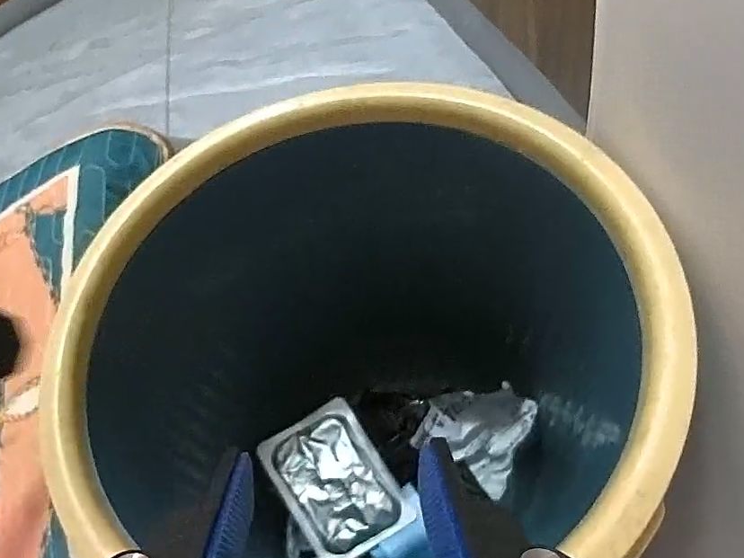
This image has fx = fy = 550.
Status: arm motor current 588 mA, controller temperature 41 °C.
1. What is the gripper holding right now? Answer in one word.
Nothing
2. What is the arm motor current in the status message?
The arm motor current is 588 mA.
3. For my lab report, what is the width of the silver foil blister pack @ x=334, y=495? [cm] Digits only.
6.8
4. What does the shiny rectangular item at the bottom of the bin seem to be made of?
It seems to be made of silver foil or a similar shiny metallic material.
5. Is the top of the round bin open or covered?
Open
